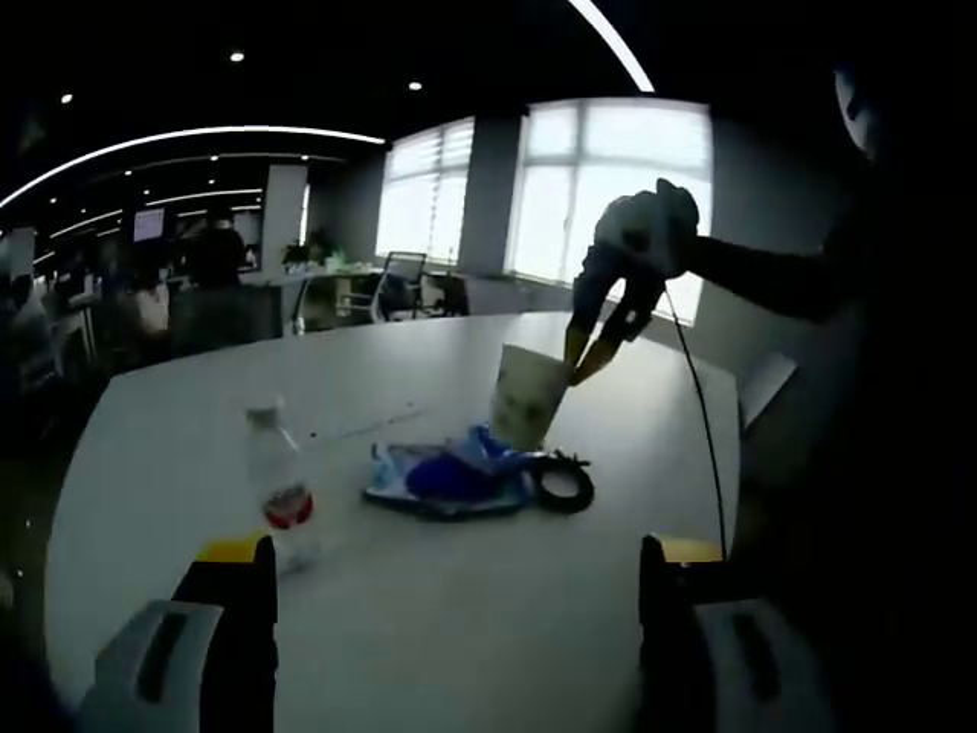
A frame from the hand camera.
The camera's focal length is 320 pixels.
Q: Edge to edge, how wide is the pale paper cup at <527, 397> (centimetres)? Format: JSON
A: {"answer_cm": 5.6}
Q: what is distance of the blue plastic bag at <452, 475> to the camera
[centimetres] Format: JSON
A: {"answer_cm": 40.5}
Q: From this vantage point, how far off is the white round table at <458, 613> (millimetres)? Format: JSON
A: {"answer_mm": 248}
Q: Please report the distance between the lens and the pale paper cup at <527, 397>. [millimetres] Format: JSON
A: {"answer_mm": 258}
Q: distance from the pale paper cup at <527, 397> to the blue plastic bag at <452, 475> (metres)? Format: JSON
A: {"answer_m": 0.193}
